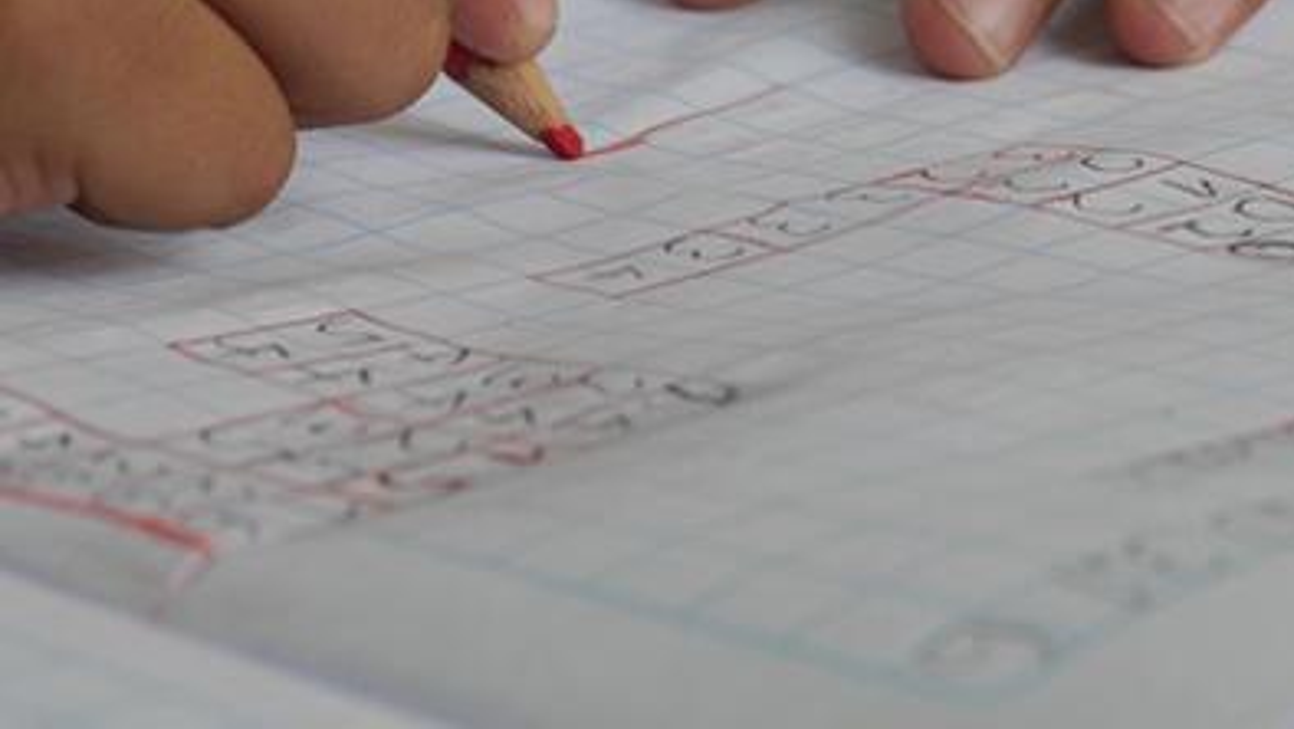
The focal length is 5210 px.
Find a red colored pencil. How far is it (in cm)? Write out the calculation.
Position in the image: (517, 100)
Edges: (451, 50), (582, 146)
Apparent span = sqrt((582 - 451)**2 + (146 - 50)**2) = 162 px
Actual span ~ 2.0 cm
Depth = focal length * actual span / apparent span = 5210 * 2.0 / 162 = 64.3 cm
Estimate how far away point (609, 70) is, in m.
0.676
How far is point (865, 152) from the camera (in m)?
0.641
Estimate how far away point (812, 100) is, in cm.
66.2
